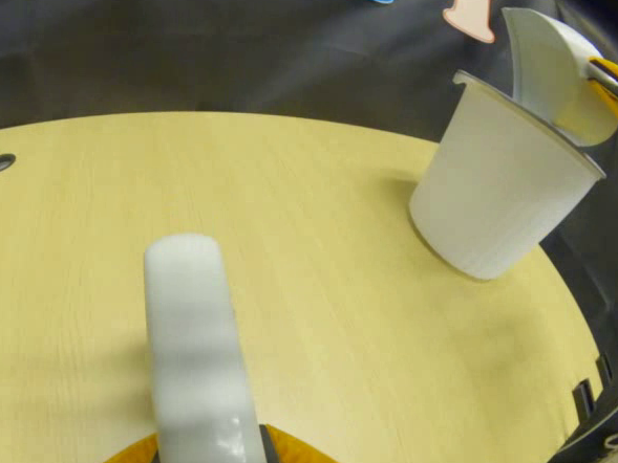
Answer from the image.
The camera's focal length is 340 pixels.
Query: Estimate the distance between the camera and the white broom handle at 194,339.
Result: The depth of the white broom handle at 194,339 is 11.1 cm.
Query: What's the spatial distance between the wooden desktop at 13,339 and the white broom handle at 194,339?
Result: The distance from the wooden desktop at 13,339 to the white broom handle at 194,339 is 22.5 cm.
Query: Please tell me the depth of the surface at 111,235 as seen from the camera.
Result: The surface at 111,235 appears at a camera distance of 31.0 cm.
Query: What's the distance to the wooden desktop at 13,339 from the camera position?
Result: The distance from the camera to the wooden desktop at 13,339 is 18.7 cm.
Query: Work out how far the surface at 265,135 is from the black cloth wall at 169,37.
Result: From the surface at 265,135 to the black cloth wall at 169,37 it is 27.5 cm.
